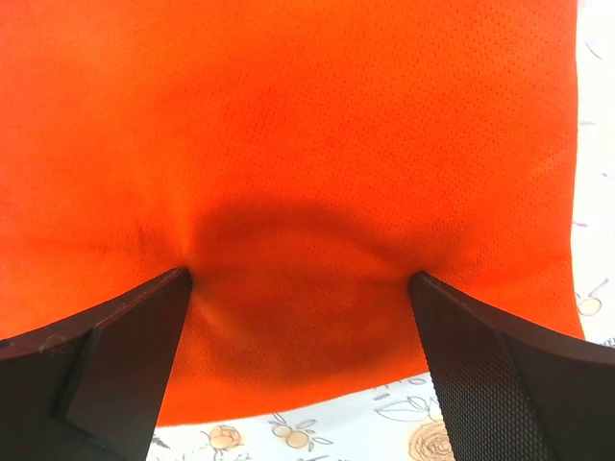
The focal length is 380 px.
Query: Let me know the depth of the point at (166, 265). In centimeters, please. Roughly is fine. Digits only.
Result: 14
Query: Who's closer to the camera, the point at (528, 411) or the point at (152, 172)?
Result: point at (528, 411)
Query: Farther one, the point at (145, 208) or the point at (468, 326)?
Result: point at (145, 208)
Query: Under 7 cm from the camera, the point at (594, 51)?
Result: No
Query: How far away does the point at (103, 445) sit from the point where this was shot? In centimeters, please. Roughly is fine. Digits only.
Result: 9
